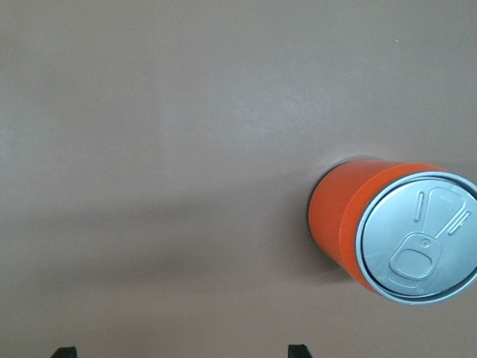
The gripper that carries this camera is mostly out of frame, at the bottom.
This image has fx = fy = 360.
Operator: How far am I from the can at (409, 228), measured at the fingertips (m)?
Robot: 0.366 m.
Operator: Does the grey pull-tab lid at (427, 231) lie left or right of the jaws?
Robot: Right.
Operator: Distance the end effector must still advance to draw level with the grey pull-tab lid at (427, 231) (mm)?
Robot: 261 mm.
